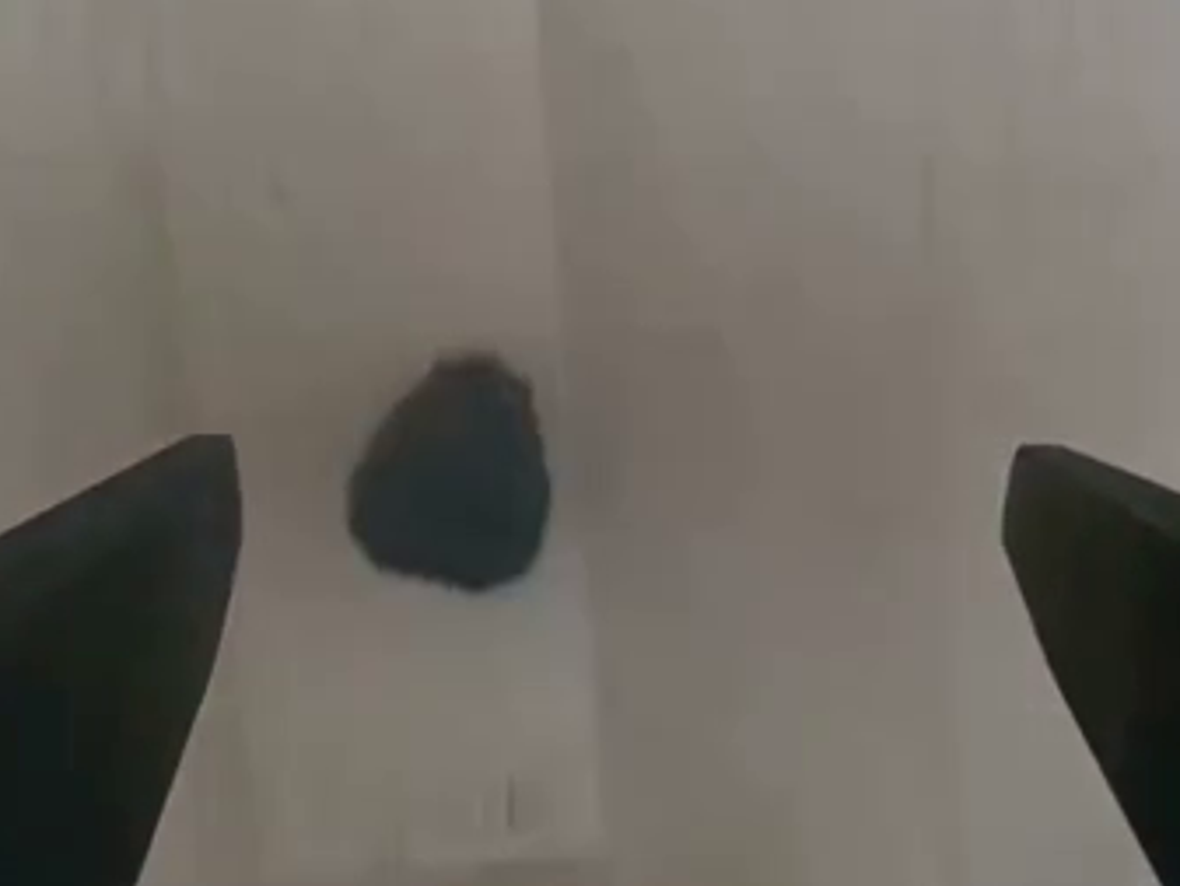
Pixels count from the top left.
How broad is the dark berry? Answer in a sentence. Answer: The dark berry is roughly 0.024 meters across.
